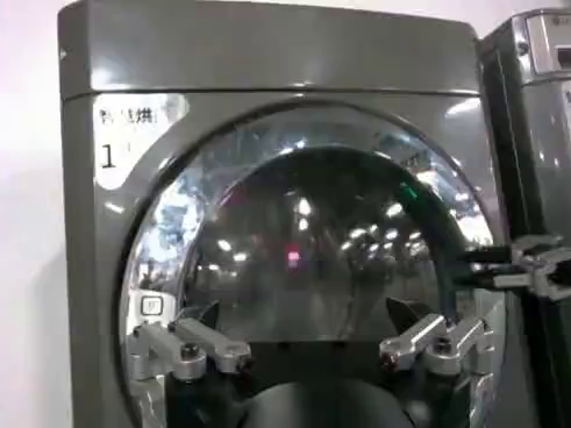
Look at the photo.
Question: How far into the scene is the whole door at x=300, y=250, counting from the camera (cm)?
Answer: ~59.6cm

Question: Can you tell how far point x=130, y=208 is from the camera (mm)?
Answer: ~532mm

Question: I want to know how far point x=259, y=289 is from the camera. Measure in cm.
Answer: ~57.7cm

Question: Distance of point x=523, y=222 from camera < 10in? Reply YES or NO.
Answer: NO

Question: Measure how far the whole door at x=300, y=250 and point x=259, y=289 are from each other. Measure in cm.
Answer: ~8.5cm

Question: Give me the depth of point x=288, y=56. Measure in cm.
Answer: ~59.8cm

